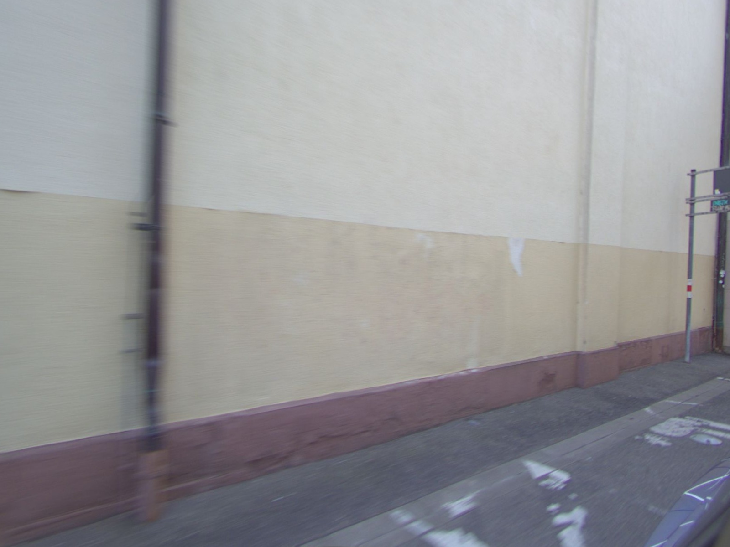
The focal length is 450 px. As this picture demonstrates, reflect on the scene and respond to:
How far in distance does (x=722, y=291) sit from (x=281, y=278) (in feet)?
30.6

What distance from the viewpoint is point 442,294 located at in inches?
168

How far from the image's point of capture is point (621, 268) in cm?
625

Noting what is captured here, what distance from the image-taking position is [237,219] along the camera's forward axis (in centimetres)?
299

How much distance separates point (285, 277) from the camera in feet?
10.6

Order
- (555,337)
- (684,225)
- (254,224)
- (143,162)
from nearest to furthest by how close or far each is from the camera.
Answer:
(143,162) → (254,224) → (555,337) → (684,225)

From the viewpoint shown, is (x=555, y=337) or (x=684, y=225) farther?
(x=684, y=225)

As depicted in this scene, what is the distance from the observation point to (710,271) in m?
8.81

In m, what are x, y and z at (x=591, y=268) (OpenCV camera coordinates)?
(2.78, -0.06, 5.79)

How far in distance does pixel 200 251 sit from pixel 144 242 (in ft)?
1.17

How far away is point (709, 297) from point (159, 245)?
9.84 m

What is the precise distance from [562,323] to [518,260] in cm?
115

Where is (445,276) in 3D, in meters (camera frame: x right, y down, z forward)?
(0.74, 0.02, 4.28)

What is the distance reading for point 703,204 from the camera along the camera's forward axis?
333 inches

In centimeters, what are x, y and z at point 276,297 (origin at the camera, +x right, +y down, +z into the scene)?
(-64, 17, 320)

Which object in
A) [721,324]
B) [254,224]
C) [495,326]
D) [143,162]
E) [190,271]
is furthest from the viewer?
[721,324]

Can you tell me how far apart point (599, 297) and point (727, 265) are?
489 cm

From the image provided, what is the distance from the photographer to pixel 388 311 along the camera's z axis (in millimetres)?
3858

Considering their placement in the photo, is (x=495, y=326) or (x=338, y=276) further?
(x=495, y=326)

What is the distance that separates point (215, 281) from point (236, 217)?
0.45m

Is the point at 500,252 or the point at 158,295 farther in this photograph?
the point at 500,252

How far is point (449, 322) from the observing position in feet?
14.2

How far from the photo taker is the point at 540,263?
17.2ft
